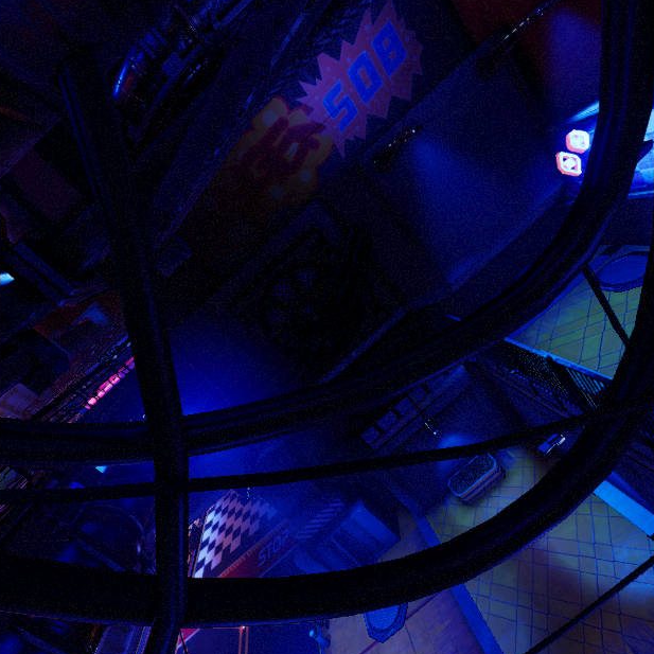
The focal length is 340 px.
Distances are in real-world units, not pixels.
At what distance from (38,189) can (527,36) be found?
18221 mm

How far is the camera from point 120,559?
6.50 m

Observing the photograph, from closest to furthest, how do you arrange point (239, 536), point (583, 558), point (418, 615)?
point (583, 558)
point (418, 615)
point (239, 536)

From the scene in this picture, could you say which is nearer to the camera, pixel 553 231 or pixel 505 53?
pixel 505 53

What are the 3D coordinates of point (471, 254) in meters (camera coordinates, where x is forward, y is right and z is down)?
(12.40, 5.23, -2.61)

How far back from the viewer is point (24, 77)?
0.88 m

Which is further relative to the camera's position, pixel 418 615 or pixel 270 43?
pixel 418 615

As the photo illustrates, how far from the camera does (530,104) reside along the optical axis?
1145 cm

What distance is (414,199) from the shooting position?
11.6 m

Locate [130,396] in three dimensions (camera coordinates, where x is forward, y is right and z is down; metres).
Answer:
(10.27, -6.00, 2.14)

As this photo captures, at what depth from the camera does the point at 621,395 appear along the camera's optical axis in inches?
70.7

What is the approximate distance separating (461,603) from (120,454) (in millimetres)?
14844

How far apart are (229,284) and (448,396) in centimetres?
982

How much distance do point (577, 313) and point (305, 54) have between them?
13982 mm

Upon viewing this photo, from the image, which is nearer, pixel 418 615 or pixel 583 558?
pixel 583 558

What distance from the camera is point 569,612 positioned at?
32.5 ft

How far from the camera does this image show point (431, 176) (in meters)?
11.5

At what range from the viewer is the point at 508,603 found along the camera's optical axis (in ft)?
36.1

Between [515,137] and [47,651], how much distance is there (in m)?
16.7

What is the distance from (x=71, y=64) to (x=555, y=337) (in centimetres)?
1439

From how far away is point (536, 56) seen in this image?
10756 millimetres

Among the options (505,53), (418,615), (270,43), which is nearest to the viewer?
(270,43)

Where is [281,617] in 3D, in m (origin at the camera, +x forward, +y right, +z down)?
(1.68, -0.23, 1.45)
